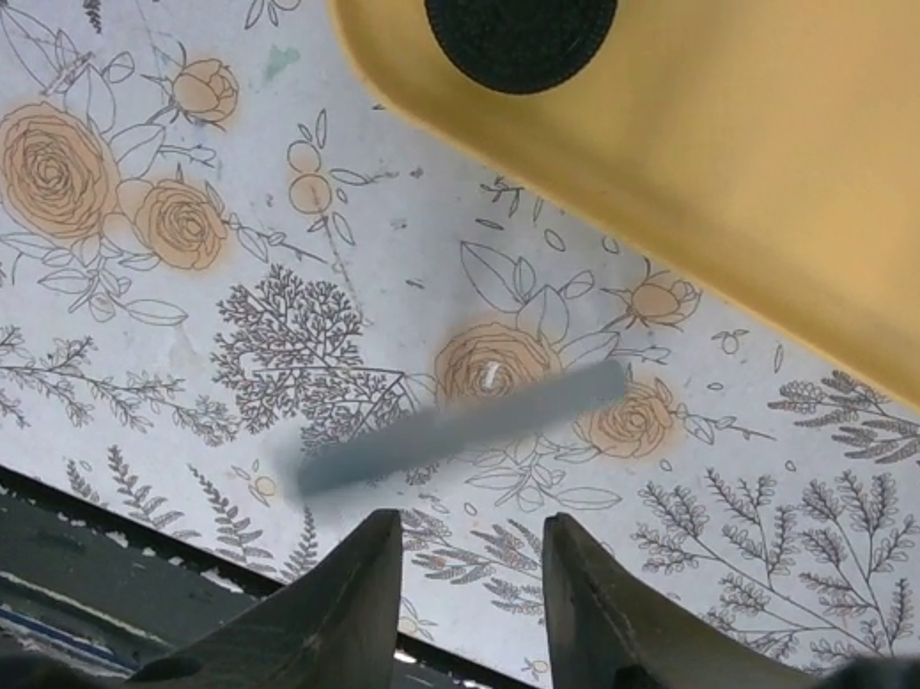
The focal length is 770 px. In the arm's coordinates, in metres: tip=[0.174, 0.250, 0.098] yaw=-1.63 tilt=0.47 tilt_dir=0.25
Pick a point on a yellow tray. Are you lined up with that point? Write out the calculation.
Yellow tray: pixel (919, 169)
Going straight down, the gripper lands at: (522, 365)
Error right in the image ≈ 0.101 m
Error up in the image ≈ 0.058 m
Image right, in the arm's axes = (cos(yaw), sin(yaw)) = (cos(-1.63), sin(-1.63)) = (-0.059, -0.998)
Image up, in the arm's axes = (-sin(yaw), cos(yaw)) = (0.998, -0.059)
Move = error right · image right + error up · image up = 0.101 · (-0.059, -0.998) + 0.058 · (0.998, -0.059) = (0.052, -0.104) m
New position = tip + move = (0.174, 0.250) + (0.052, -0.104) = (0.226, 0.146) m
Length of the move = √(0.052² + (-0.104)²) = 0.116 m
Lined up (within 0.02 m)? 0.116 ≥ 0.02, so no
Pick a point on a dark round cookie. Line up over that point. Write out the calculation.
Dark round cookie: pixel (516, 43)
Going straight down, the gripper lands at: (522, 365)
Error right in the image ≈ 0.000 m
Error up in the image ≈ 0.087 m
Image right, in the arm's axes = (cos(yaw), sin(yaw)) = (cos(-1.63), sin(-1.63)) = (-0.059, -0.998)
Image up, in the arm's axes = (-sin(yaw), cos(yaw)) = (0.998, -0.059)
Move = error right · image right + error up · image up = 0.000 · (-0.059, -0.998) + 0.087 · (0.998, -0.059) = (0.087, -0.005) m
New position = tip + move = (0.174, 0.250) + (0.087, -0.005) = (0.261, 0.245) m
Length of the move = √(0.087² + (-0.005)²) = 0.087 m
Already lined up (within 0.02 m)? 0.087 ≥ 0.02, so no
